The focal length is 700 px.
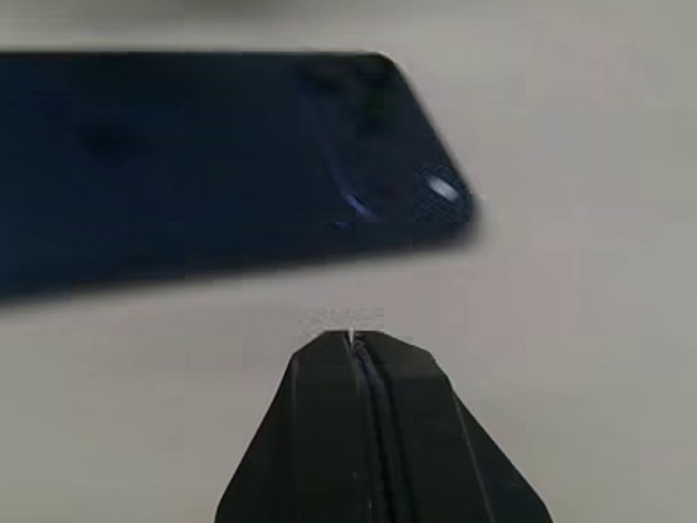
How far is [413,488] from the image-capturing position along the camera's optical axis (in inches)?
2.52

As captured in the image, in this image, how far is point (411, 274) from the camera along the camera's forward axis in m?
0.20

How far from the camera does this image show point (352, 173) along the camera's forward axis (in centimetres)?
20.7

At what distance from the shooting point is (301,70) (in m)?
0.23

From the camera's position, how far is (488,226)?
0.22 meters

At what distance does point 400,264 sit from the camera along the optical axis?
0.20 meters

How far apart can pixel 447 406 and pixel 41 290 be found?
11.6cm

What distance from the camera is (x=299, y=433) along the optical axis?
68 millimetres

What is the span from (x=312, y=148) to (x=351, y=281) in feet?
0.14

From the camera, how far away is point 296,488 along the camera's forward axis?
6.2 centimetres

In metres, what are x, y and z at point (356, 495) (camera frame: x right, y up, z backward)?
(0.001, -0.021, -0.062)

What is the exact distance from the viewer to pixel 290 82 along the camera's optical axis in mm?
220

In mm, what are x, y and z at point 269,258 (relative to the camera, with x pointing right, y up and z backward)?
(-21, 1, -183)

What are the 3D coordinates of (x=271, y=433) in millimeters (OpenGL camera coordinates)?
(-8, -18, -72)
